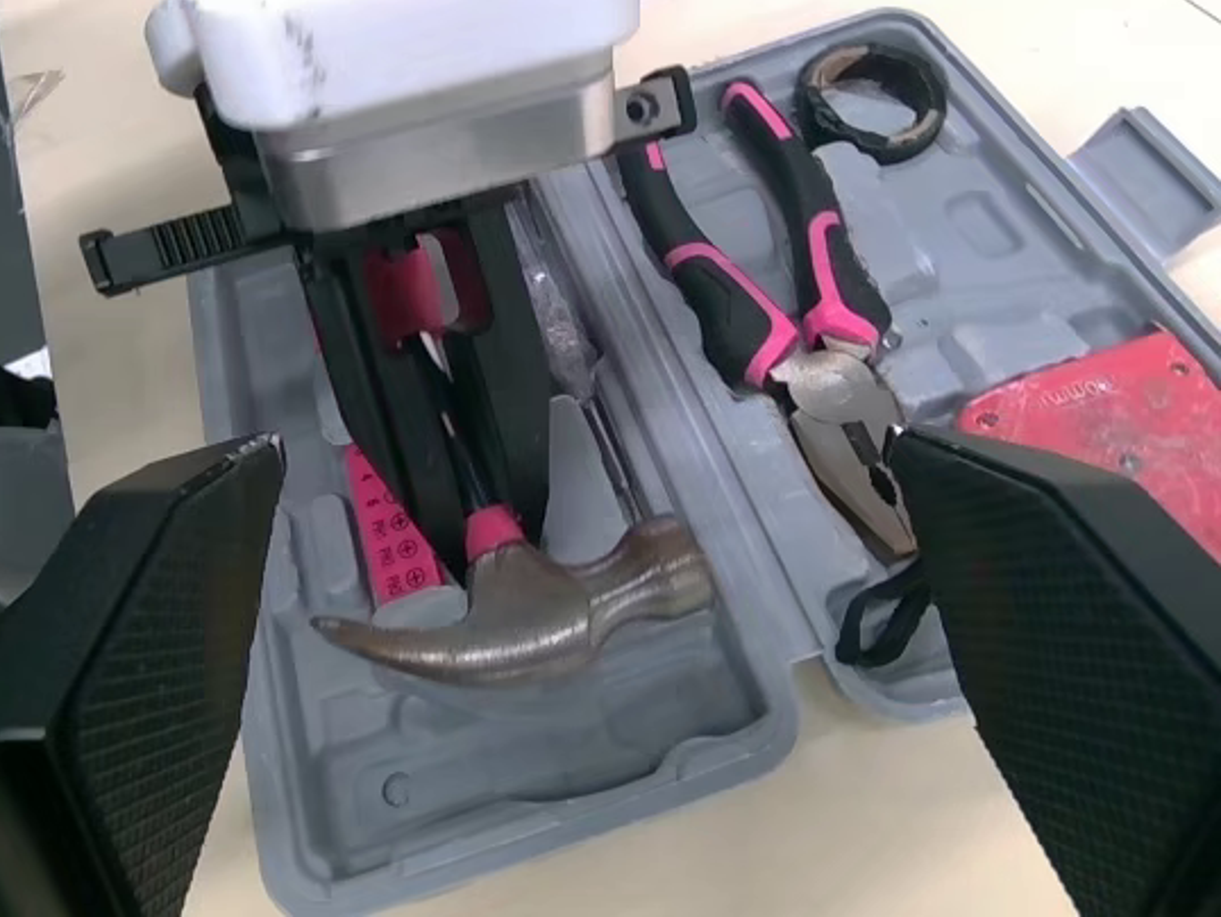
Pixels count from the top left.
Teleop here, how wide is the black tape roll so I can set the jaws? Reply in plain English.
About 0.044 m.
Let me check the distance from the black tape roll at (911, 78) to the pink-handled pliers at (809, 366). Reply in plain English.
Somewhere around 0.117 m.
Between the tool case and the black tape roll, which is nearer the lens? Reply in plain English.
Closer: the tool case
